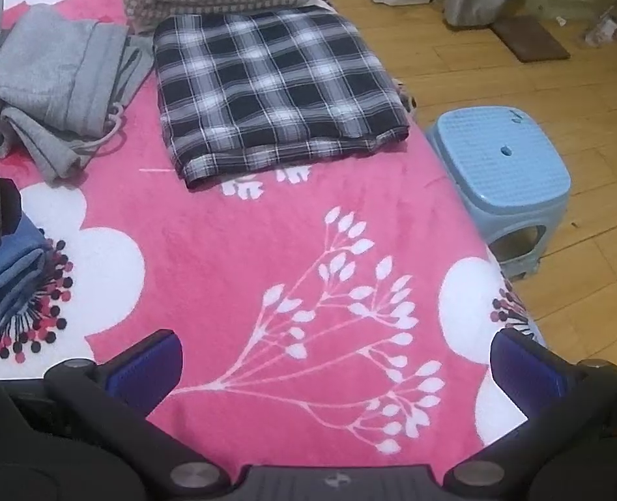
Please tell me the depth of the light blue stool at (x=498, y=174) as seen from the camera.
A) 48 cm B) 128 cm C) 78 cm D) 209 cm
C
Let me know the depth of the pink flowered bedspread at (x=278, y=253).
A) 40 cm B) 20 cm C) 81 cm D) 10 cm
A
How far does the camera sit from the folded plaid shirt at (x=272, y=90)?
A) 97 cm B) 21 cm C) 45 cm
C
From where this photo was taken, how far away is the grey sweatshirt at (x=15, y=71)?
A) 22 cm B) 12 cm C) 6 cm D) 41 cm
D
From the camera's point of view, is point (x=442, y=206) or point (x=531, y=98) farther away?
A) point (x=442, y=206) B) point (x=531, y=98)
B
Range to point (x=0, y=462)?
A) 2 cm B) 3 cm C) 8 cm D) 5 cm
D
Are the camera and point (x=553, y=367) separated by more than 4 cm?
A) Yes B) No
A
